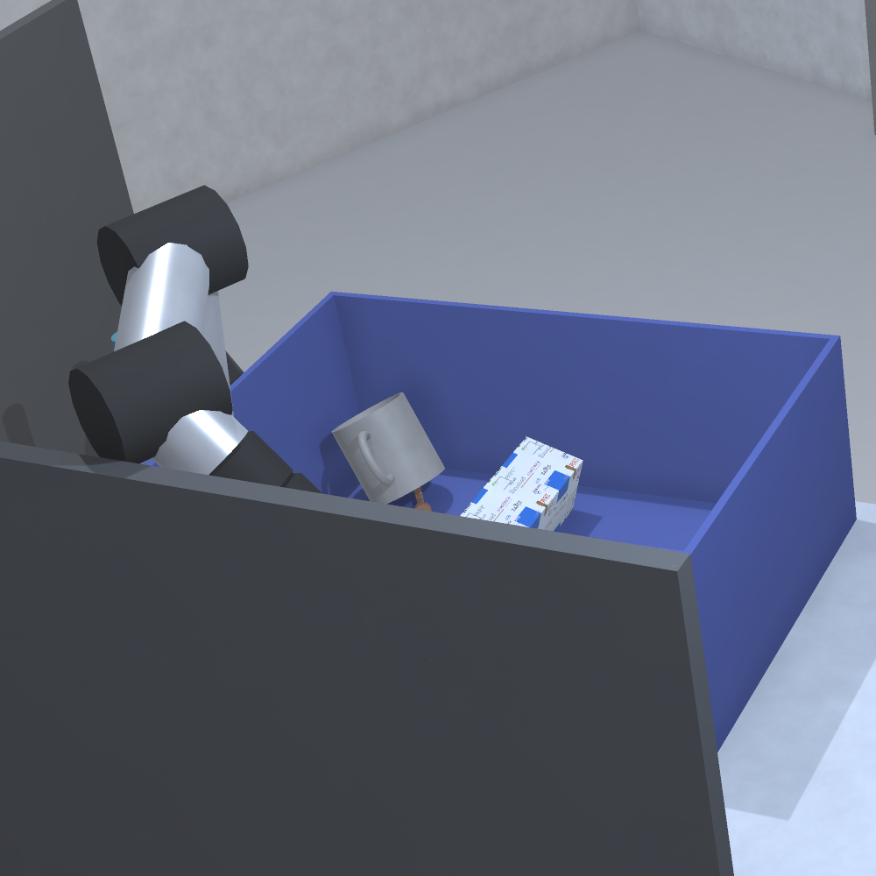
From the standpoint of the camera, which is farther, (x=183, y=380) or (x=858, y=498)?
(x=858, y=498)

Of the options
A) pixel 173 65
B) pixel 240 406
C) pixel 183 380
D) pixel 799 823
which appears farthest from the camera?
pixel 173 65

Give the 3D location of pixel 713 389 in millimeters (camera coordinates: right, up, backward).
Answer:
(287, 51, -2260)

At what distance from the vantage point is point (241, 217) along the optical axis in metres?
5.246

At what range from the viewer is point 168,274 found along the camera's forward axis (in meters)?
1.684

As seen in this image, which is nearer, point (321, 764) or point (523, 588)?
point (523, 588)

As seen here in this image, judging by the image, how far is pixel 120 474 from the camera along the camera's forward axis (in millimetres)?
1566

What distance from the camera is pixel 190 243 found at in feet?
5.642

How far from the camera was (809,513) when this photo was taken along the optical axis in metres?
2.139

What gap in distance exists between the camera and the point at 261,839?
5.600 feet

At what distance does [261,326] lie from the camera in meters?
4.716

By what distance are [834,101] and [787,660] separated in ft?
11.068

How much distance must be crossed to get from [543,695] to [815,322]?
2952mm

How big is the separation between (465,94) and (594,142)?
0.502m

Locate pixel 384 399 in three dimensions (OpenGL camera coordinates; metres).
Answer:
(-0.062, 0.045, -2.487)

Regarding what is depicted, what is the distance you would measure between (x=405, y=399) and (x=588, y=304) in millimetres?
2171

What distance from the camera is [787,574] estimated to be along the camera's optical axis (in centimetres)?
210.1

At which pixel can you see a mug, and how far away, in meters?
(388,449), 2.382 meters
